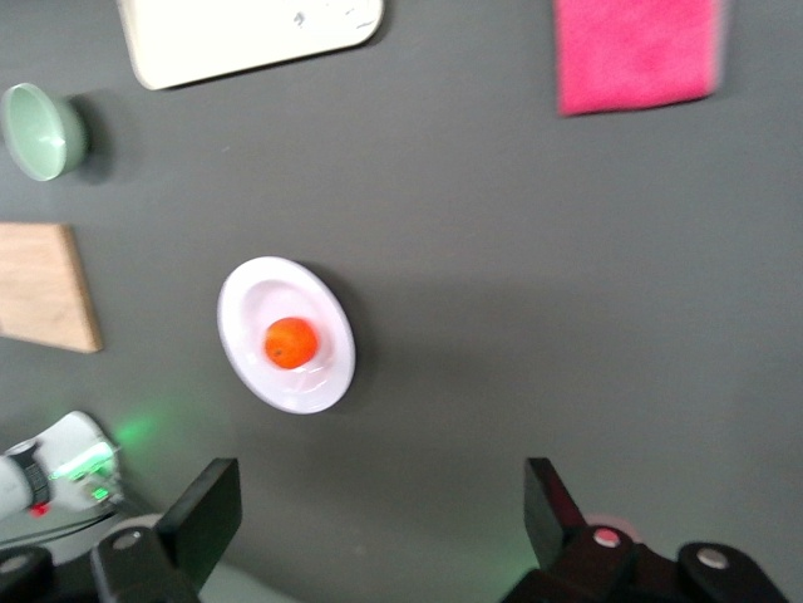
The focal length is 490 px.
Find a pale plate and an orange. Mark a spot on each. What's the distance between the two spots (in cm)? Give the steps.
Pale plate: at (269, 289), depth ≈ 65.3 cm
Orange: at (291, 339), depth ≈ 61.1 cm
Offset across the image ≈ 7.6 cm
Depth offset = 65.3 - 61.1 = 4.2 cm
Total distance = √(offset across the image² + depth offset²) = √(7.6² + 4.2²) = 8.7 cm
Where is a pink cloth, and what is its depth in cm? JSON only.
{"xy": [629, 53], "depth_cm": 39.4}
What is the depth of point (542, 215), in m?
0.476
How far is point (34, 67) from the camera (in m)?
0.753
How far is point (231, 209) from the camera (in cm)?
65.9
